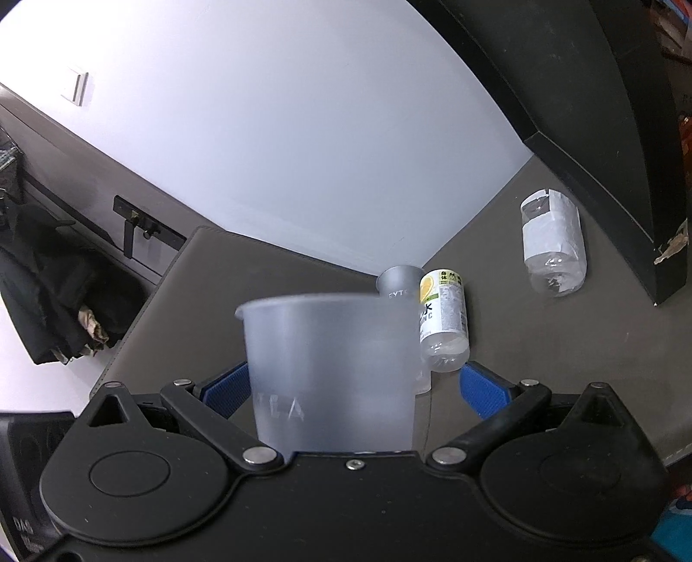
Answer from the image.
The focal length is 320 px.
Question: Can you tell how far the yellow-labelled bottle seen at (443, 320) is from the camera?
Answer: 14.6 inches

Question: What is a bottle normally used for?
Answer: A bottle is normally used for holding and pouring liquids.

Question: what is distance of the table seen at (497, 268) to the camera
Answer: 15.5 inches

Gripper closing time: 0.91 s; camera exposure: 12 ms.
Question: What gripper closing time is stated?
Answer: 0.91 s

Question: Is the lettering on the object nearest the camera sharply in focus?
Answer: No, it is blurry.

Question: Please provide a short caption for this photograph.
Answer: A robotic gripper is positioned around a translucent cup above a grey surface with several containers.

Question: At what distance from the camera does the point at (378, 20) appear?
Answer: 12.5 inches

